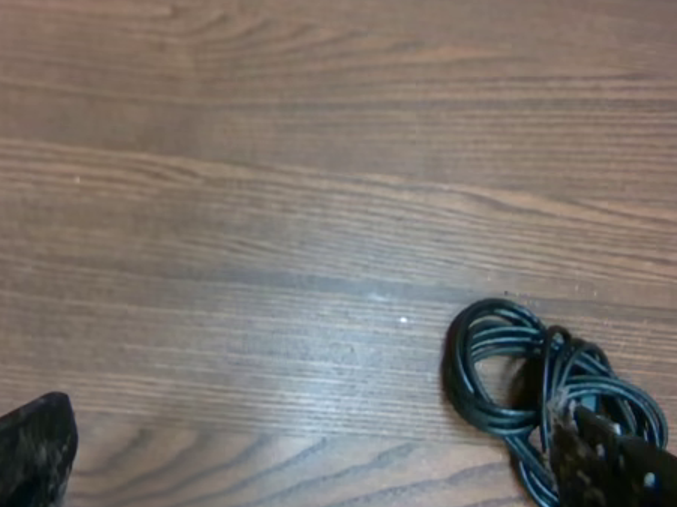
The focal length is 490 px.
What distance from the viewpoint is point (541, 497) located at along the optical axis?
10.30 inches

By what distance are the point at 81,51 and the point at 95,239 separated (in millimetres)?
138

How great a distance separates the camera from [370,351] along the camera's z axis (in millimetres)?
284

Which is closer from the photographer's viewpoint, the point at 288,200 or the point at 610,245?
the point at 288,200

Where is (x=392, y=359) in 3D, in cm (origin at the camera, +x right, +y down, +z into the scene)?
(3.1, 6.1, 28.4)

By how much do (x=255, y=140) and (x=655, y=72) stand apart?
0.325 metres

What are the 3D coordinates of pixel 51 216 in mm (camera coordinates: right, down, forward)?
(-170, -22, 281)

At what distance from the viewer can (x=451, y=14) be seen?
383 millimetres

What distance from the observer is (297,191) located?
31.1 centimetres

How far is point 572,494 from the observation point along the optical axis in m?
0.091

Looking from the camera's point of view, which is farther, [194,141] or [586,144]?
[586,144]

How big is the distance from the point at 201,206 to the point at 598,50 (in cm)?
33.6

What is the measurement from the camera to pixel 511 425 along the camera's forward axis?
0.845 ft

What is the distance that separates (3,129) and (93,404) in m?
0.181

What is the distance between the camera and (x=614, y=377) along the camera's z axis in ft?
0.908

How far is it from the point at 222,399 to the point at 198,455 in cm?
3.0

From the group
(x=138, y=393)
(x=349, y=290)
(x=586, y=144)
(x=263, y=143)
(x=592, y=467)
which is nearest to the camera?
(x=592, y=467)

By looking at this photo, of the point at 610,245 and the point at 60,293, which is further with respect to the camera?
the point at 610,245

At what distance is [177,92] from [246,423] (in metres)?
0.217

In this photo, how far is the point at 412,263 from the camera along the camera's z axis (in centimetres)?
30.7

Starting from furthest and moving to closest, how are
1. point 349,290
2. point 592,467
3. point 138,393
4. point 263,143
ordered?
point 263,143, point 349,290, point 138,393, point 592,467

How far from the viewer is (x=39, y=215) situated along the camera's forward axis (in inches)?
11.03

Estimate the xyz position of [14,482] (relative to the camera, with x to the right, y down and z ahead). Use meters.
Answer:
(-0.052, 0.036, 0.075)
